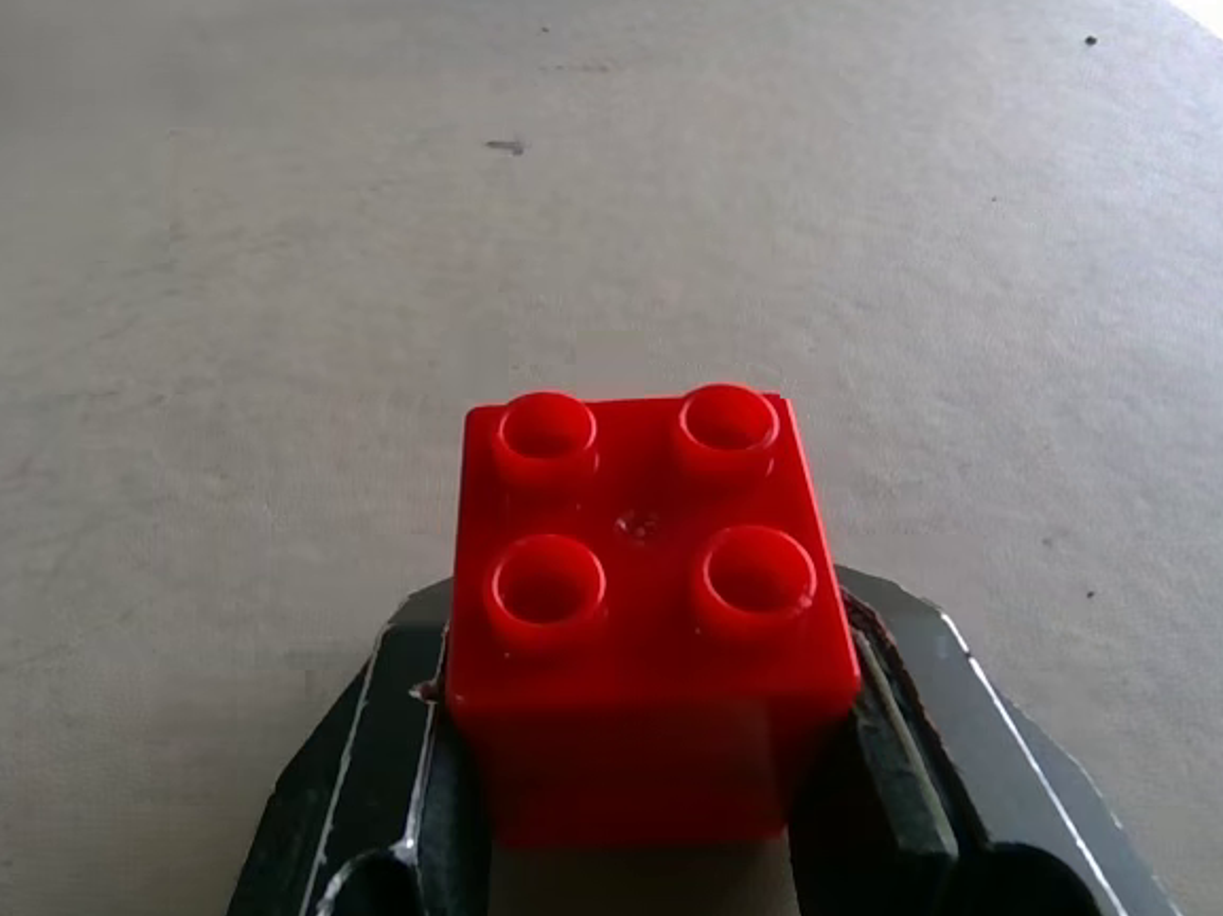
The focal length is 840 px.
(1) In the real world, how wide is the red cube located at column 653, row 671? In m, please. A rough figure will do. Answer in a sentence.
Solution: The real width of the red cube located at column 653, row 671 is roughly 0.03 m.
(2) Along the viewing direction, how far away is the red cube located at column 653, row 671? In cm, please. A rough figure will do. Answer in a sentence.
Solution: Along the camera's viewing axis, the red cube located at column 653, row 671 is 6 cm out.
